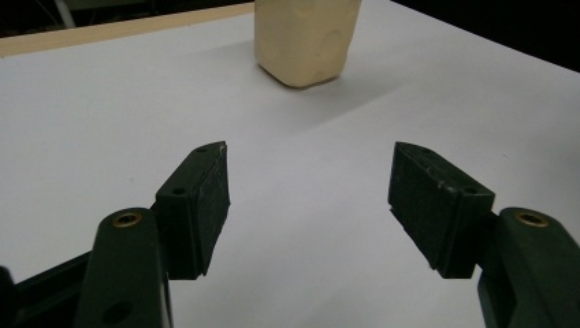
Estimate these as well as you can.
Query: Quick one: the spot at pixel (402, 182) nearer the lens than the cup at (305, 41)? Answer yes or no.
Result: yes
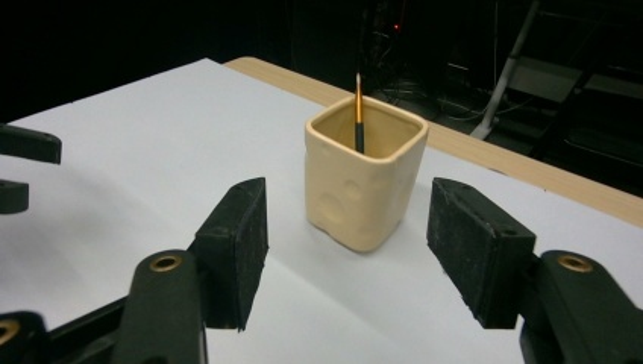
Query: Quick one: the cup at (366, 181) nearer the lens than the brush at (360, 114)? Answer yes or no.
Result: yes
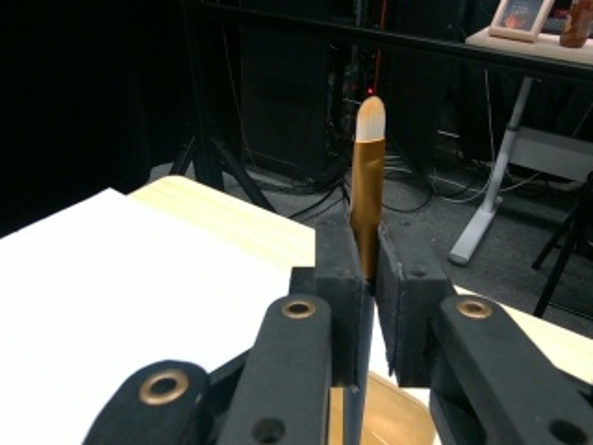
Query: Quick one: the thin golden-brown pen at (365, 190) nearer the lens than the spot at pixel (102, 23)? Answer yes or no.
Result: yes
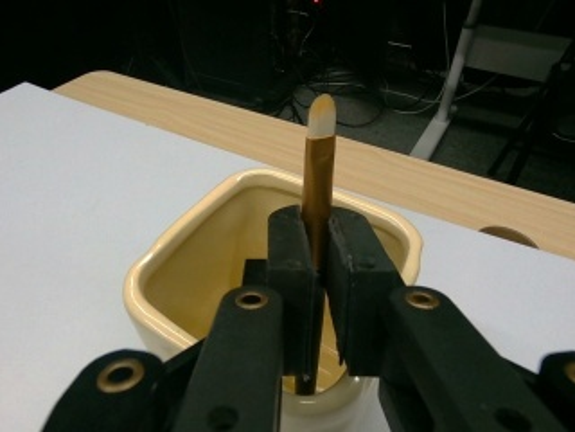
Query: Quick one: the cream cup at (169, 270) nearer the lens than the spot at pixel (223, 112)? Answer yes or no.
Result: yes
